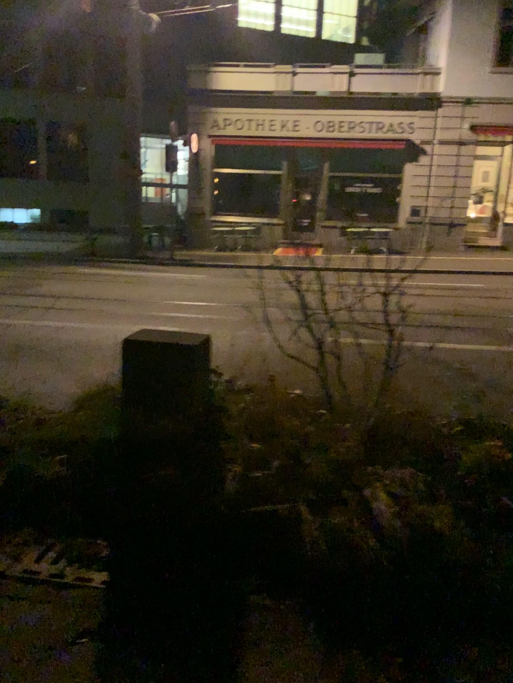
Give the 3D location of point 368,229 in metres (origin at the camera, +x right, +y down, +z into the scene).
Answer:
(0.60, -0.55, 3.00)

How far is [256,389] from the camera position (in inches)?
124

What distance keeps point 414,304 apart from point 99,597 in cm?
213

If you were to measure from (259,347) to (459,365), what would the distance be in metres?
1.06

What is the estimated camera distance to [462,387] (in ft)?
9.75

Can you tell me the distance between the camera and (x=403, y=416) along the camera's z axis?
298 cm

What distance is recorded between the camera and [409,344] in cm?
297

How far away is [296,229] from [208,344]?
2.56 feet

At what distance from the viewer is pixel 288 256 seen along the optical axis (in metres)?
2.64

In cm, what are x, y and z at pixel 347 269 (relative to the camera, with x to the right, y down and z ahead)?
(43, -30, 266)

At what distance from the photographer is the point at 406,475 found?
2.57 meters

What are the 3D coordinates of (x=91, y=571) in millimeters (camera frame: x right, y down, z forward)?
(-660, 952, 2270)

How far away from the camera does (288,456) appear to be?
278cm

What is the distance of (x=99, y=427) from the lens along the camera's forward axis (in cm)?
300

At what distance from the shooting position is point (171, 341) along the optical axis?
2.95 m
